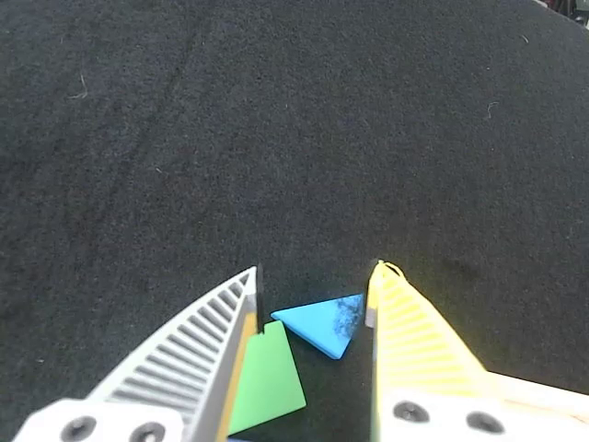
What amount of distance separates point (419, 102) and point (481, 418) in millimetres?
200

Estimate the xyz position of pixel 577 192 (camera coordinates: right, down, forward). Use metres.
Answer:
(0.169, -0.013, 0.242)

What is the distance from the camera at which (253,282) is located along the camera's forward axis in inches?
4.95

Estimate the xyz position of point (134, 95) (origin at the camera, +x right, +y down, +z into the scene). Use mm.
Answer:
(-73, -59, 205)

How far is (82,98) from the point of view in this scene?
199mm

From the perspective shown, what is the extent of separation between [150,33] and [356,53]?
0.376 ft

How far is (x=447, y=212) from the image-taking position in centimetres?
22.0

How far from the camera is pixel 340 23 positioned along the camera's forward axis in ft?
0.821

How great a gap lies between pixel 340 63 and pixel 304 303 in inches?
5.43

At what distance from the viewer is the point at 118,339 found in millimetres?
167

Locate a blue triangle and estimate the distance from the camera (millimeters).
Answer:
[322, 324], 181 millimeters

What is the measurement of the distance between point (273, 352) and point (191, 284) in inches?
1.78

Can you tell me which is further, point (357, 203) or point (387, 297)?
point (357, 203)

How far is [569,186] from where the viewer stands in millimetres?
243

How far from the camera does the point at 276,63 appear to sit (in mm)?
230

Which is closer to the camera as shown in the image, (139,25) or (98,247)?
(98,247)

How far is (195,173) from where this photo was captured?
198 mm

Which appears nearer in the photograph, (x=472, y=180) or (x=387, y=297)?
(x=387, y=297)
